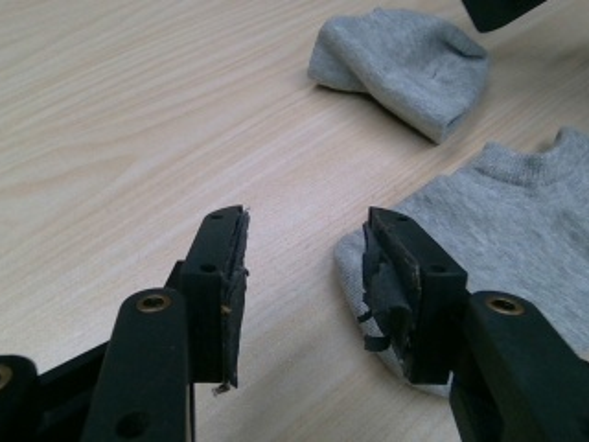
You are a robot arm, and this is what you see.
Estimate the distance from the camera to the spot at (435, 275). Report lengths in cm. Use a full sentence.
Relative to the camera, the spot at (435, 275) sits at a depth of 7.4 centimeters.
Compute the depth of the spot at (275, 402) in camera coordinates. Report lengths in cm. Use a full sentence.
By my estimate, the spot at (275, 402) is 12.6 centimeters from the camera.
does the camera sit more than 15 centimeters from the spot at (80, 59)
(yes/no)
yes
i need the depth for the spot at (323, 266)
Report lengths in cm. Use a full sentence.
In this image, the depth of the spot at (323, 266) is roughly 15.5 centimeters.
